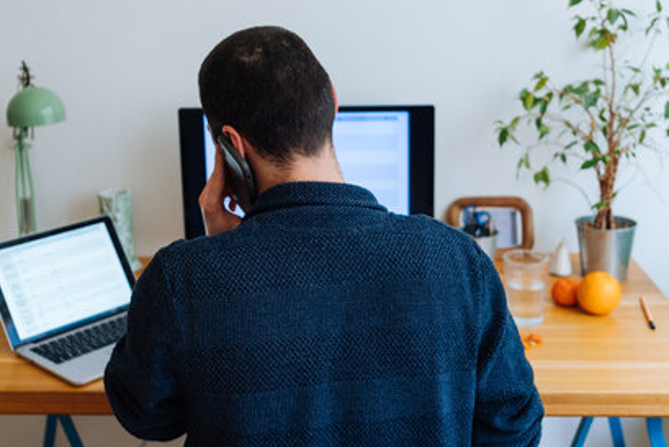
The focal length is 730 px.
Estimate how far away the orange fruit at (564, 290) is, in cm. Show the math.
Edges: (564, 277), (564, 307)
Real size ~ 6.5 cm
Size in pixels = 307 - 277 = 30 px
Depth = focal length * real size / size in pixels = 730 * 6.5 / 30 = 158.2 cm
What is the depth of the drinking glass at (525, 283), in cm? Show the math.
Edges: (527, 250), (524, 326)
Real size ~ 16.0 cm
Size in pixels = sqrt((527 - 524)**2 + (326 - 250)**2) = 76 px
Depth = focal length * real size / size in pixels = 730 * 16.0 / 76 = 153.7 cm
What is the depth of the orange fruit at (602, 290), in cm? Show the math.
Edges: (576, 293), (622, 293)
Real size ~ 9.3 cm
Size in pixels = 622 - 576 = 46 px
Depth = focal length * real size / size in pixels = 730 * 9.3 / 46 = 147.6 cm
